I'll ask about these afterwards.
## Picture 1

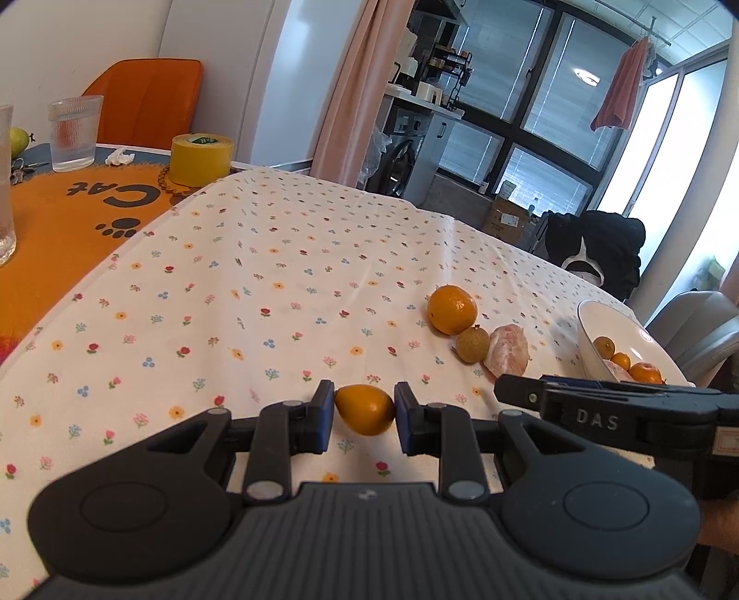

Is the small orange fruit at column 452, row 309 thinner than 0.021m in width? no
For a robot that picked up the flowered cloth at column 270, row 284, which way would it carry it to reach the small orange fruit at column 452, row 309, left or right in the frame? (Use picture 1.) right
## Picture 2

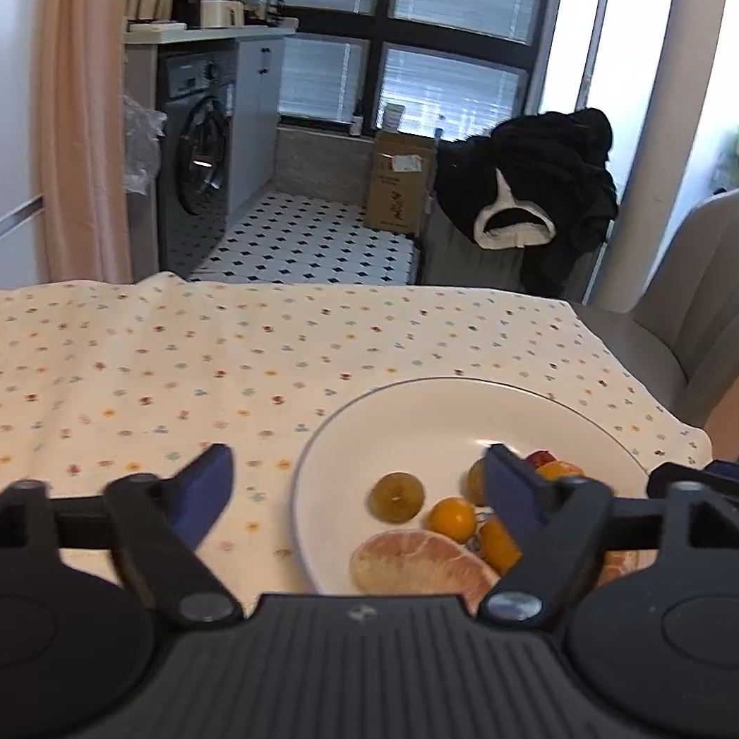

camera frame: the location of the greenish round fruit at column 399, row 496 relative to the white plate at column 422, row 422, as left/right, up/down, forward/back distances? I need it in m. left: 0.017m, down: 0.029m, back: 0.051m
